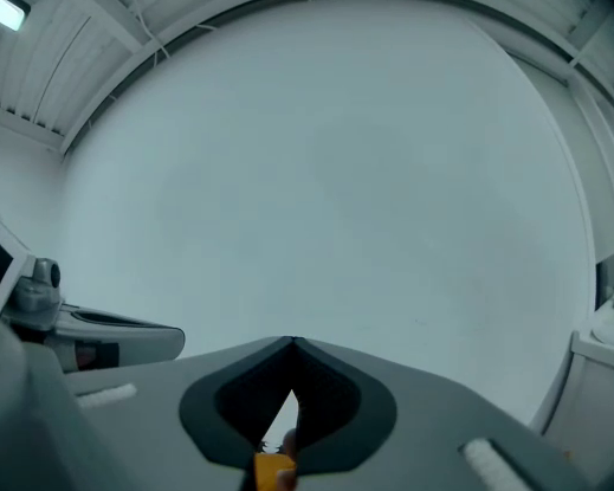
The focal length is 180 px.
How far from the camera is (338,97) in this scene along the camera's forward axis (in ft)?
1.394

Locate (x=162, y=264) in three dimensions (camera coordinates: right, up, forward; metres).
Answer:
(-0.459, -0.057, 0.470)

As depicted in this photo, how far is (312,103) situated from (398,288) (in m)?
0.528

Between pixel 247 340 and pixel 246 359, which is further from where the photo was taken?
pixel 247 340

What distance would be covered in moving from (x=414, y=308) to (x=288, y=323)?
28.5 cm

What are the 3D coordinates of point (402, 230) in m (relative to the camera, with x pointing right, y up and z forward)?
(0.210, 0.035, 0.369)

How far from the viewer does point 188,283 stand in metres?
0.444

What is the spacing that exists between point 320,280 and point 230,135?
1.629ft

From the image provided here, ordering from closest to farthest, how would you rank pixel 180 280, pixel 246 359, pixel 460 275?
pixel 246 359 < pixel 460 275 < pixel 180 280

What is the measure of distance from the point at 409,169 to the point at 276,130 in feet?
1.176

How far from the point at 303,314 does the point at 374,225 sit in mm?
252

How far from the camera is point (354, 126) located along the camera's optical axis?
40.9 cm

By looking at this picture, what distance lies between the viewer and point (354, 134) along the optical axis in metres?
0.407

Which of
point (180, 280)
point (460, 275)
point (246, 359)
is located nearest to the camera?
point (246, 359)

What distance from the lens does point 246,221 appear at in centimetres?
43.1

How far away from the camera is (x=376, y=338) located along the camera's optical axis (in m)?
0.354

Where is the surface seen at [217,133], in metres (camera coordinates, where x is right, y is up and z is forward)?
(-0.282, 0.364, 0.482)

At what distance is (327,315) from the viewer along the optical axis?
14.87 inches

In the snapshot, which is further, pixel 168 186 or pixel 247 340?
pixel 168 186

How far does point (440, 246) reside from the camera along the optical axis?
1.151 ft

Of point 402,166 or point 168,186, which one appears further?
point 168,186

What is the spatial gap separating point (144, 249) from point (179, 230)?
19.3cm

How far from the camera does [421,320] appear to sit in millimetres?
342
